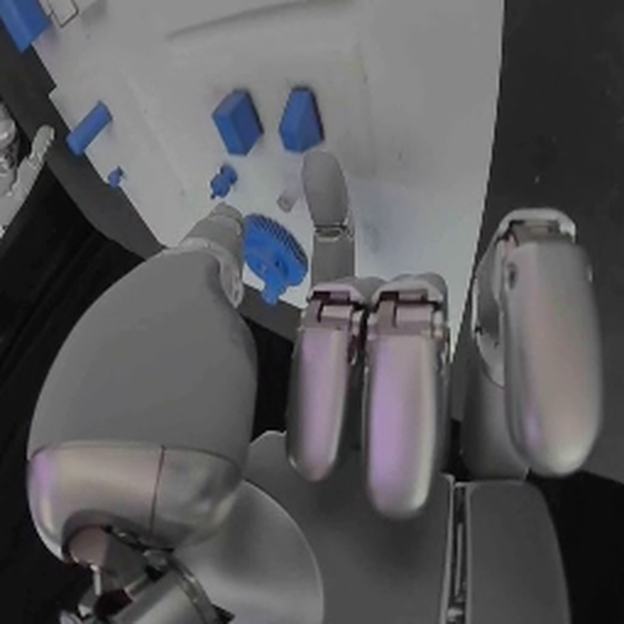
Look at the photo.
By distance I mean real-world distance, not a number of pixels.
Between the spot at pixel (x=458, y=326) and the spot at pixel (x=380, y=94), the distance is 13.4 centimetres.
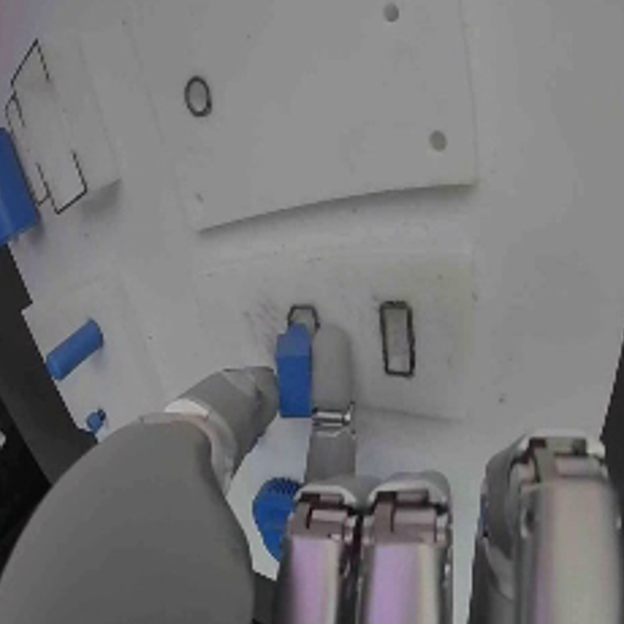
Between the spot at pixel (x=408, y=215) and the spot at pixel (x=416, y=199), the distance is 0.5 centimetres.
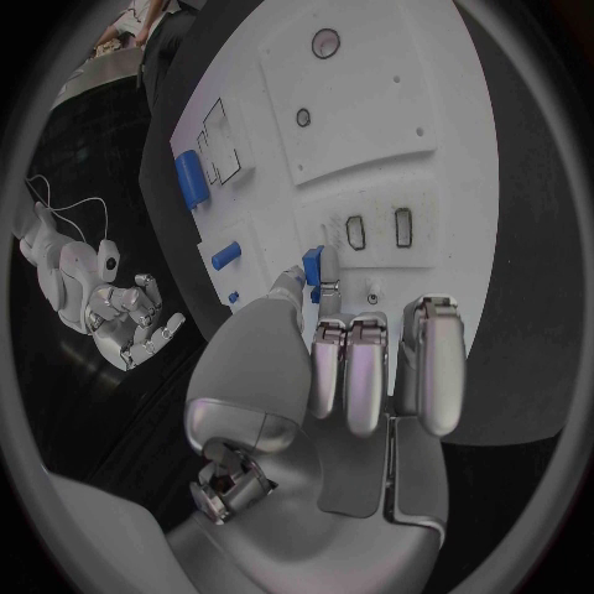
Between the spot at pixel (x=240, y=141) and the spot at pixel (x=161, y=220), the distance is 41.2 centimetres.
